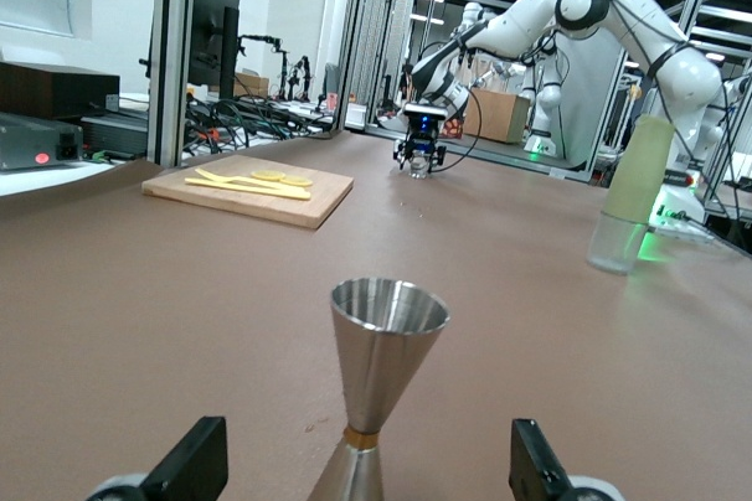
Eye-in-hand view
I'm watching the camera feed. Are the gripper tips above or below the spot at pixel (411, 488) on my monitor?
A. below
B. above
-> B
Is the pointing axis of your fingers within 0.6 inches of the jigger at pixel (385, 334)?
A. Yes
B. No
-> B
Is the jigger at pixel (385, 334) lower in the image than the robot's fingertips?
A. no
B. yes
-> A
